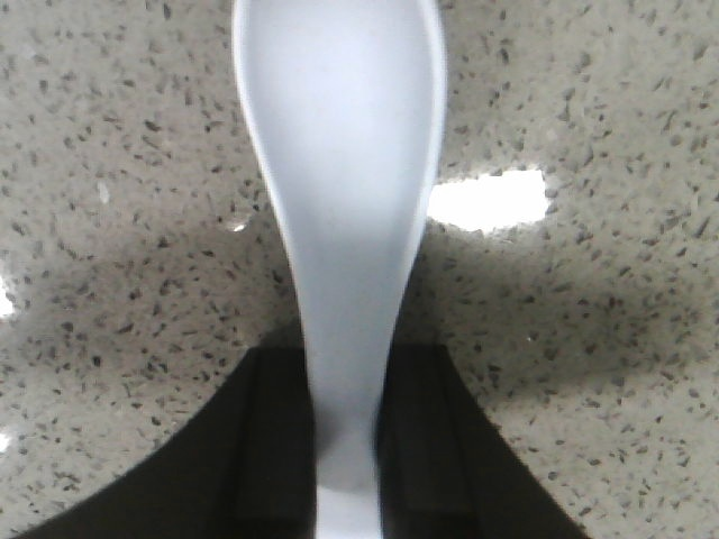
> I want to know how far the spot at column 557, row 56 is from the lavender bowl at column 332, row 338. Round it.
Lavender bowl not visible.
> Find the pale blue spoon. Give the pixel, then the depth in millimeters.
column 338, row 168, 106 millimetres
